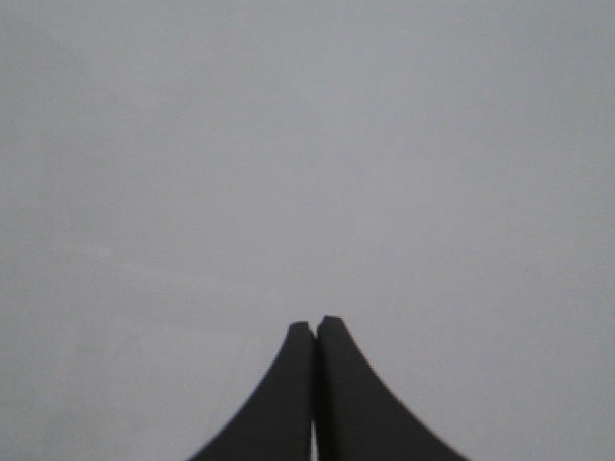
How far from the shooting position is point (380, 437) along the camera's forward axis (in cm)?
7.0

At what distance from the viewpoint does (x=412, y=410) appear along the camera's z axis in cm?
28.3

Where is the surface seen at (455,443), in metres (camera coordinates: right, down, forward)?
(0.083, 0.119, 0.281)

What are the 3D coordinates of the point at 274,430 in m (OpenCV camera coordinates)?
(-0.005, 0.029, 0.072)

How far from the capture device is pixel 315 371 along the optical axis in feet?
0.303

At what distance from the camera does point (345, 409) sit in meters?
0.077

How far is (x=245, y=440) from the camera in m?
0.070

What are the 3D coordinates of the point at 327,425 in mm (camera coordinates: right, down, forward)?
(3, 33, 86)

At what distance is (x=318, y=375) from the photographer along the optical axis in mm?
93

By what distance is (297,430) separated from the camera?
0.072 metres

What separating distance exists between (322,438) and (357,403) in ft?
0.067

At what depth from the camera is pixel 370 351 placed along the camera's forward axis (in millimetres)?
280

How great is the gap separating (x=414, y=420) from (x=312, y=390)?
2.0 cm

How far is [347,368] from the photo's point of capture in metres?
0.090
